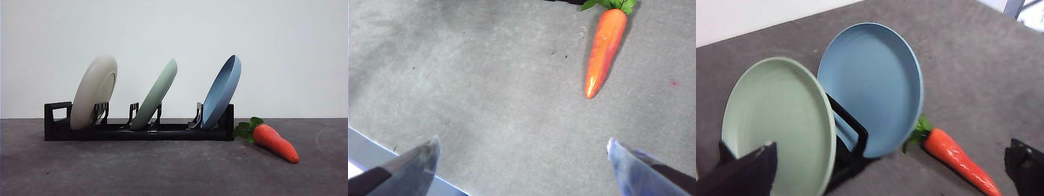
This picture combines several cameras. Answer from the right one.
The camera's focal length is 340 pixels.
gripper pushed 5 in where it points... still short of the green plate seen at (779, 131)?
[A] Yes [B] No
A
Which side of the fingers is the blue plate seen at (874, 86) on, and how far over?
[A] 1.2 in left [B] 1.2 in right
A
What's the lateral misalignment of the carrot seen at (962, 161) relative to the jaws?
[A] 4.3 in left [B] 4.3 in right
B
